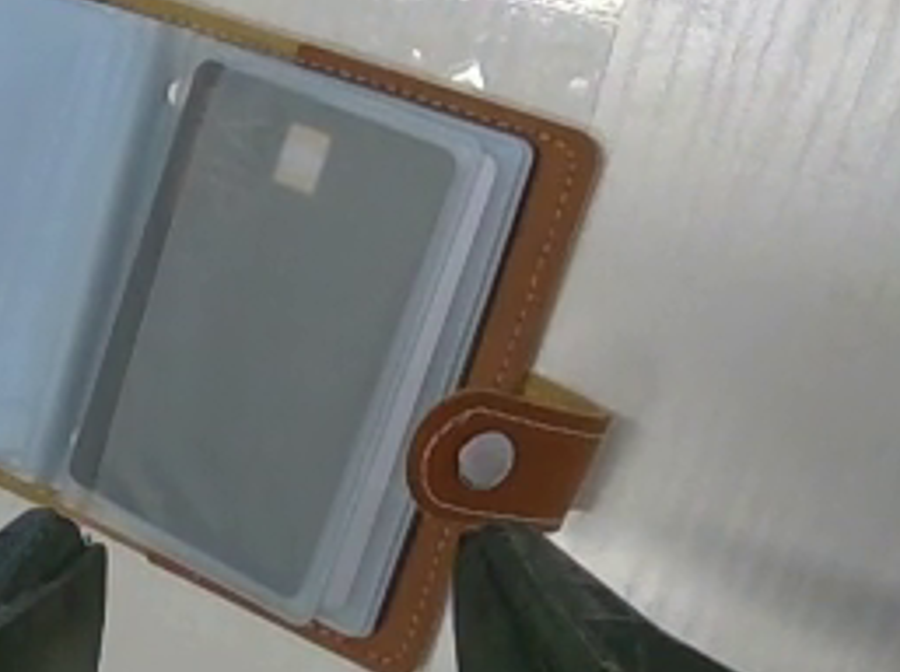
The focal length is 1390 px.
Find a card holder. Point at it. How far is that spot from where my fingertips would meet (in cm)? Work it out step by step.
Where the fingertips would meet: at (287, 545), depth ≈ 14.9 cm
Card holder: at (159, 264), depth ≈ 25.5 cm
Ahead = object depth - fingertip depth = 25.5 - 14.9 = 10.6 cm
Right of the fingertips ≈ -2.5 cm
Down from the fingertips ≈ -3.8 cm
Total distance = √(ahead² + right² + down²) = √(10.6² + (-2.5)² + (-3.8)²) = 11.5 cm
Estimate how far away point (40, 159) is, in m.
0.264
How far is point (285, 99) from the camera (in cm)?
24.3
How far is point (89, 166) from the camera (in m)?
0.260
